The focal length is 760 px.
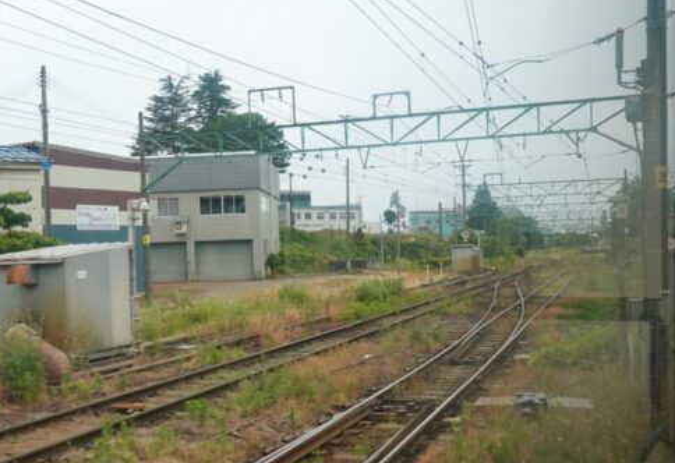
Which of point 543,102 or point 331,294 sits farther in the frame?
point 331,294

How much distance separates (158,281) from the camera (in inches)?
1405

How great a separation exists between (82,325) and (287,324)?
5957mm

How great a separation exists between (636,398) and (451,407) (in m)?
5.25

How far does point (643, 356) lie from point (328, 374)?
7.58 meters

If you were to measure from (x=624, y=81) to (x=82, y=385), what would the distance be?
8.06 meters

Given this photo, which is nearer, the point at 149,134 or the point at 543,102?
the point at 543,102

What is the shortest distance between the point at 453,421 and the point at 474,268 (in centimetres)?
126

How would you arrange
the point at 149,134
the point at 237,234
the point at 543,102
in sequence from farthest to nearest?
the point at 237,234
the point at 149,134
the point at 543,102

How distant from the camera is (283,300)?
63.2 feet

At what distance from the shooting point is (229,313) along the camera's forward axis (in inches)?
649

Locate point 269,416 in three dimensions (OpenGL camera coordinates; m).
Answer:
(-0.67, -1.82, -7.42)

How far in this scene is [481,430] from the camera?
462cm

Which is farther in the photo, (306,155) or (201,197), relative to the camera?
(201,197)

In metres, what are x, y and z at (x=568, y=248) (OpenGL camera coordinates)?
(0.54, -0.04, -1.89)

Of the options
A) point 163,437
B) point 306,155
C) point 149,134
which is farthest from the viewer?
point 149,134

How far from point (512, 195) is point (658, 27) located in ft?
2.17

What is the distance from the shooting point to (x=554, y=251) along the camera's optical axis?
2.01 metres

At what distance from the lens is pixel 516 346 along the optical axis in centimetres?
664

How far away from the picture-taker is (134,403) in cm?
789

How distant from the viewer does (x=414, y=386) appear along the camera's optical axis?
8609 mm

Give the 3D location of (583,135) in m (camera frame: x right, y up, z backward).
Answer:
(0.56, 0.22, -1.87)

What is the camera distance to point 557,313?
6.78 ft
